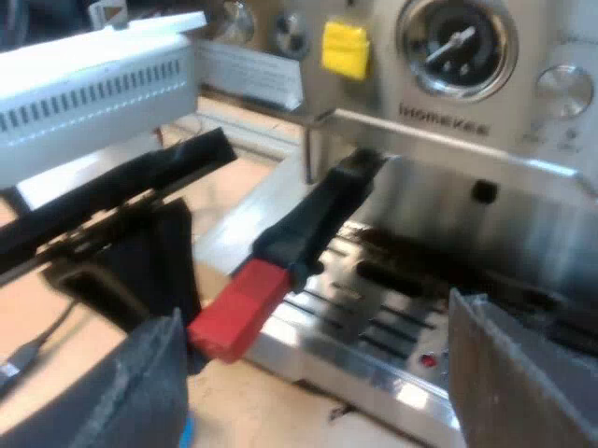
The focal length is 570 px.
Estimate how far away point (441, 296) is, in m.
0.42
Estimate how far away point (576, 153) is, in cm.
21.9
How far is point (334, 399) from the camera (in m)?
0.43
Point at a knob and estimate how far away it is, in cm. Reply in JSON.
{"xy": [565, 86], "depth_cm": 20.6}
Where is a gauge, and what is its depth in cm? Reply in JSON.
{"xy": [458, 46], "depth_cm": 21.8}
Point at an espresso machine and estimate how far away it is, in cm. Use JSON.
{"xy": [472, 91], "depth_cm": 22.6}
